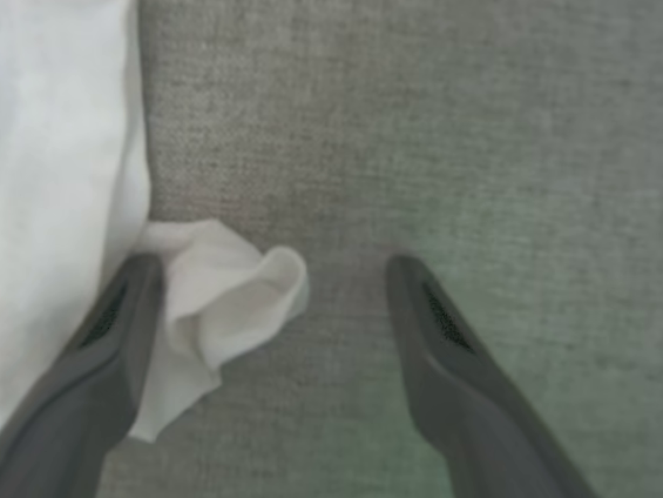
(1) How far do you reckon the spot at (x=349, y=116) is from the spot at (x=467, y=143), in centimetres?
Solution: around 2.1 cm
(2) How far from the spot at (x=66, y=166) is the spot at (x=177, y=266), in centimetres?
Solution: around 2.4 cm
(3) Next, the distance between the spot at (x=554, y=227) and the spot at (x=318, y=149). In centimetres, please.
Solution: around 4.4 cm
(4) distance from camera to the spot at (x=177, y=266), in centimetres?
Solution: around 9.3 cm
